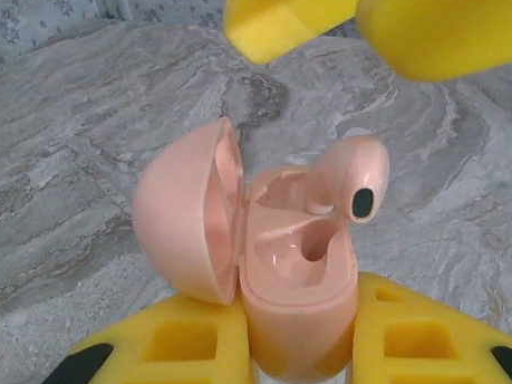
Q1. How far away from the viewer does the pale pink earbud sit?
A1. Around 7.4 cm

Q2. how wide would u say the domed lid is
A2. Around 2.0 cm

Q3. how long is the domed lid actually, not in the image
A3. Around 2.8 cm

